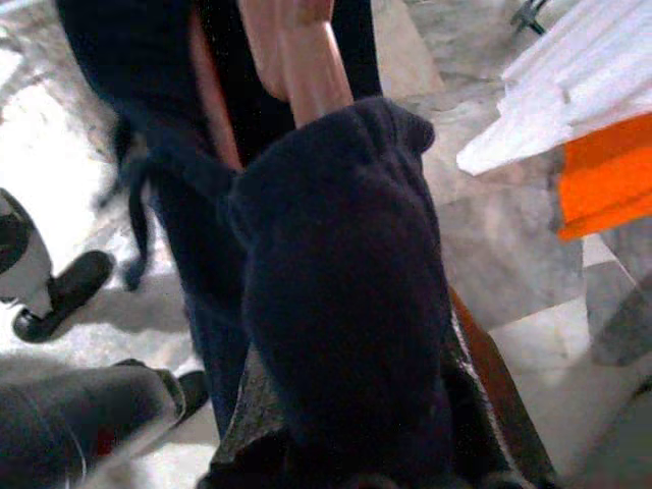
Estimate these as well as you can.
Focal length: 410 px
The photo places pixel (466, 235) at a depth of 36.4 inches.
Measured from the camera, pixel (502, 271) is 36.0 inches away.
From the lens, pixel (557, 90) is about 29.1 inches away.
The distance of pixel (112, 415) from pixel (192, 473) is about 18.0 inches.
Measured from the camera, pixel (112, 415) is 12.3 inches away.
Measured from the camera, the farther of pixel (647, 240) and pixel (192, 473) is pixel (647, 240).
